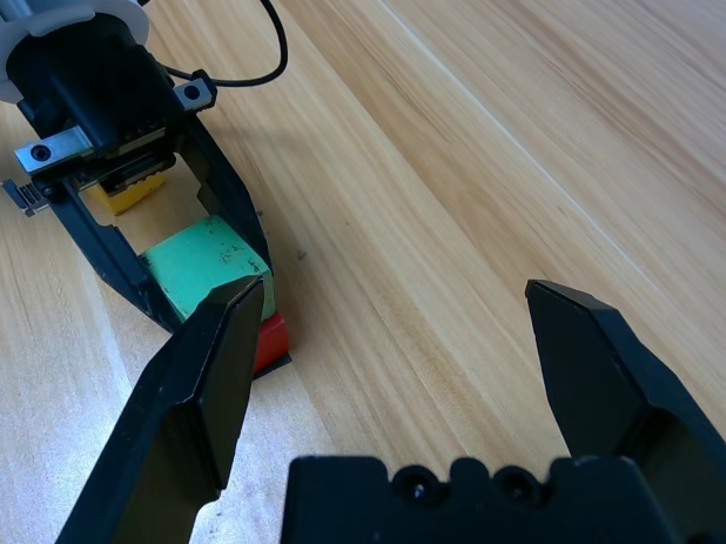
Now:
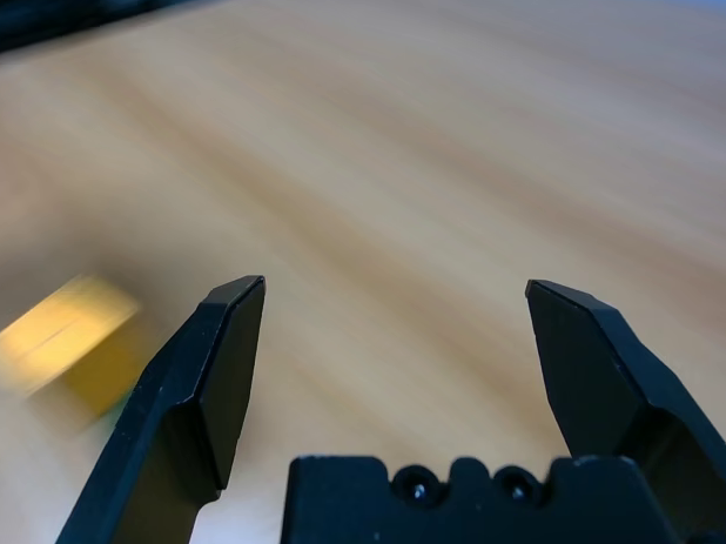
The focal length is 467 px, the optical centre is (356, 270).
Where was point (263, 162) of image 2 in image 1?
[394, 47]
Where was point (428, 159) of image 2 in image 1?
[589, 89]
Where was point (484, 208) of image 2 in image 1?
[645, 167]
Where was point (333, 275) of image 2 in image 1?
[450, 202]
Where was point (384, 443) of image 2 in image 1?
[473, 410]
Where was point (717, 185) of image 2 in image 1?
out of view
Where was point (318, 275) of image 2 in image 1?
[434, 198]
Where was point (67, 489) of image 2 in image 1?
[137, 361]
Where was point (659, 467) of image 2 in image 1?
on the gripper
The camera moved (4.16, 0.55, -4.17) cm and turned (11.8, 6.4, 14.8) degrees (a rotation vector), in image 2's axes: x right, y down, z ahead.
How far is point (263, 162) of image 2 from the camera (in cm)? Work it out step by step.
Match in image 1: (394, 47)
Lens distortion: small
Corrected for the turn = (394, 47) rotated by (-11.8, -6.4, -14.8) degrees = (299, 159)
Shift in x = 299 - 263 = 36 px
Pixels from centre = 299 - 356 = -57 px
Depth = (focal length * move right - pixels from centre * move ahead) / shift = (467 * 4.16 - (-57) * (-4.17)) / 36 = (1942.72 - 237.69) / 36 = 1705.03 / 36 = 47.4 cm
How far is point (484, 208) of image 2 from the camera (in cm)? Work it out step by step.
Match in image 1: (645, 167)
Lens distortion: small
Corrected for the turn = (645, 167) rotated by (-11.8, -6.4, -14.8) degrees = (549, 210)
Shift in x = 549 - 484 = 65 px
Pixels from centre = 549 - 356 = 193 px
Depth = (focal length * move right - pixels from centre * move ahead) / shift = (467 * 4.16 - 193 * (-4.17)) / 65 = (1942.72 - (-804.81)) / 65 = 2747.53 / 65 = 42.3 cm
